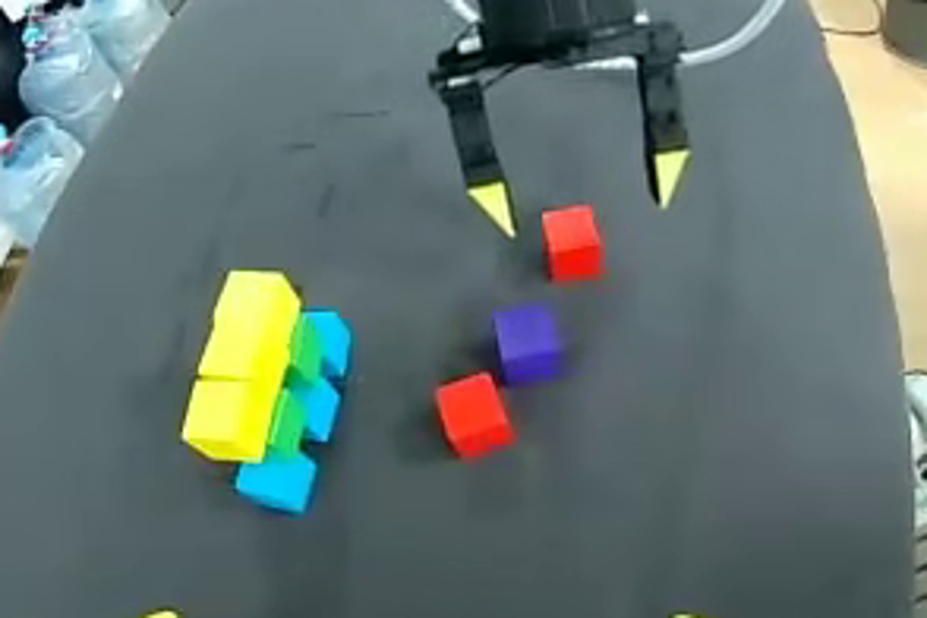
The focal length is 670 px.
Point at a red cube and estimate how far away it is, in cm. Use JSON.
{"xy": [471, 402], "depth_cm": 33.8}
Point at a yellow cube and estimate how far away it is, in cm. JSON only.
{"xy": [225, 424], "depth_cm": 29.6}
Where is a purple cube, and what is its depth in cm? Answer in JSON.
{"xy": [528, 329], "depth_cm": 34.9}
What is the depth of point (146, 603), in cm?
35.9
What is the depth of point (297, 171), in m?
0.486
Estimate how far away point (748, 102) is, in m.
0.424
